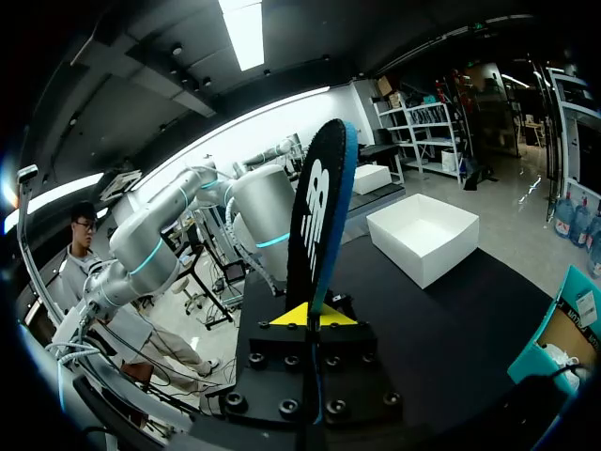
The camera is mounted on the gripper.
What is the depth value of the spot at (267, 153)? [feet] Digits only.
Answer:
4.8
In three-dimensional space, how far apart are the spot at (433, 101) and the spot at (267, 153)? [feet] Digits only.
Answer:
9.5
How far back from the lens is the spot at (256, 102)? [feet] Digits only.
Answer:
12.3
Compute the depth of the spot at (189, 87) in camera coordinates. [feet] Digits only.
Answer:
6.8
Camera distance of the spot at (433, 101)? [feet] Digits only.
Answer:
7.5
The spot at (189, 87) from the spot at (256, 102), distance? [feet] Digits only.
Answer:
6.3
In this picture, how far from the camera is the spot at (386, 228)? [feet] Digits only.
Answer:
2.8
